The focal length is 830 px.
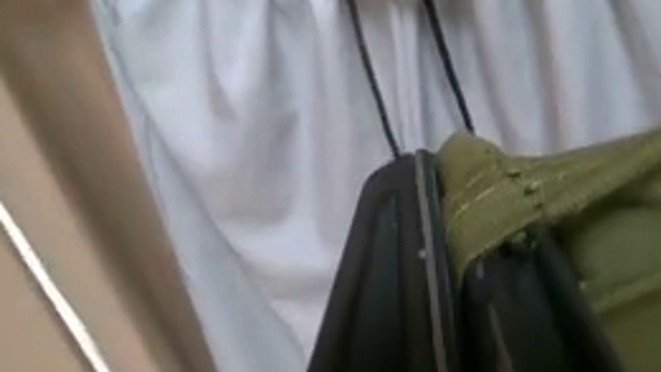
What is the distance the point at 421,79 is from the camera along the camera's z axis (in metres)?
0.495

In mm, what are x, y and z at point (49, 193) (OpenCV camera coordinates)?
(-206, 5, 625)

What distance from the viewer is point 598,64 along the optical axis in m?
0.432

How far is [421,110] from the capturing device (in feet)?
1.655

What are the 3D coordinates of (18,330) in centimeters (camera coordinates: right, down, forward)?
(-25.2, 11.7, 68.7)

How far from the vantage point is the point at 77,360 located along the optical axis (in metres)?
0.699

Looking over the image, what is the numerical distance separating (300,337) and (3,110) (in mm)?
277

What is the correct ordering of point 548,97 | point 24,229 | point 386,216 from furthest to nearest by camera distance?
point 24,229, point 548,97, point 386,216

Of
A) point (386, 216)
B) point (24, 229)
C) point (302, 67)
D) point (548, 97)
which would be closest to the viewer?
point (386, 216)

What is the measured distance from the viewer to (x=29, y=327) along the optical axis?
68.4 cm

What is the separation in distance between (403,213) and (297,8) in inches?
16.70

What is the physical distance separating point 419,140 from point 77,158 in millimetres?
280

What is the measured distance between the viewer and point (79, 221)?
2.098 feet

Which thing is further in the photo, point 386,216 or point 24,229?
point 24,229

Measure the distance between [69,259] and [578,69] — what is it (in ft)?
1.355

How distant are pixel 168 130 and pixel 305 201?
0.356 feet

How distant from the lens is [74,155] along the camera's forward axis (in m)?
0.647

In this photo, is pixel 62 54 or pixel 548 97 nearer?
pixel 548 97

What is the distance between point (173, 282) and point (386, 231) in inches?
24.65

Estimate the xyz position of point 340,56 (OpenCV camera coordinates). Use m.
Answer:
(0.006, -0.080, 0.519)

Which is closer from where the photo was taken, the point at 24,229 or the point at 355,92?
the point at 355,92

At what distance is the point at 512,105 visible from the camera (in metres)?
0.480

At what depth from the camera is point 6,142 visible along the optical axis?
60.6 centimetres
